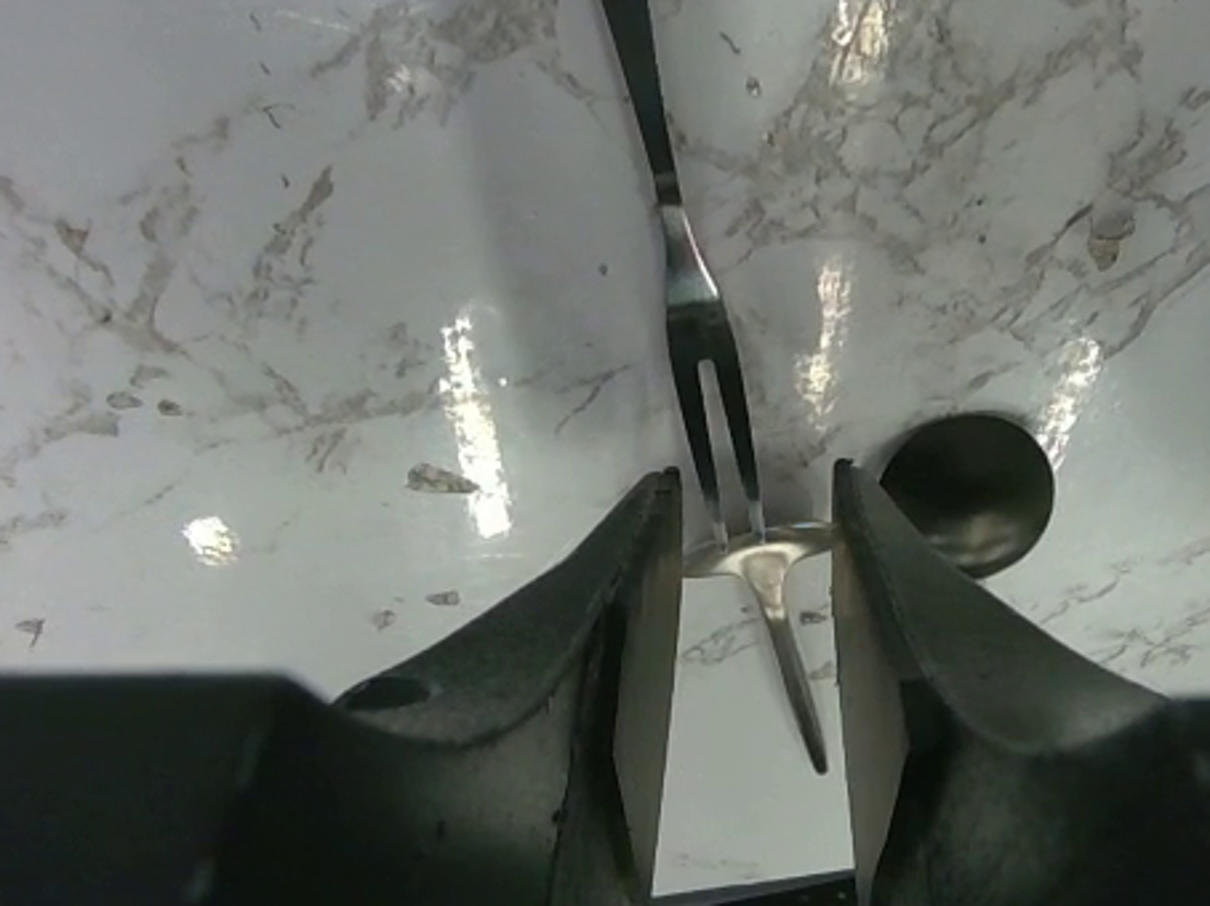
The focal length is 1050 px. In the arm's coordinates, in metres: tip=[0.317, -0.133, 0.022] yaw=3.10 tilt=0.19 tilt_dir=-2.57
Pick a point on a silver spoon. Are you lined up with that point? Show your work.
Silver spoon: at (752, 558)
Where the gripper would land: (742, 430)
Error right in the image ≈ 0.001 m
Error up in the image ≈ -0.033 m
Image right, in the arm's axes = (cos(yaw), sin(yaw)) = (cos(3.10), sin(3.10)) = (-0.999, 0.042)
Image up, in the arm's axes = (-sin(yaw), cos(yaw)) = (-0.042, -0.999)
Move = error right · image right + error up · image up = 0.001 · (-0.999, 0.042) + (-0.033) · (-0.042, -0.999) = (0.000, 0.033) m
Goal = tip + move = (0.317, -0.133) + (0.000, 0.033) = (0.317, -0.100) m
Length of the move = √(0.000² + 0.033²) = 0.033 m
Lined up (within 0.02 m)? 0.033 ≥ 0.02, so no
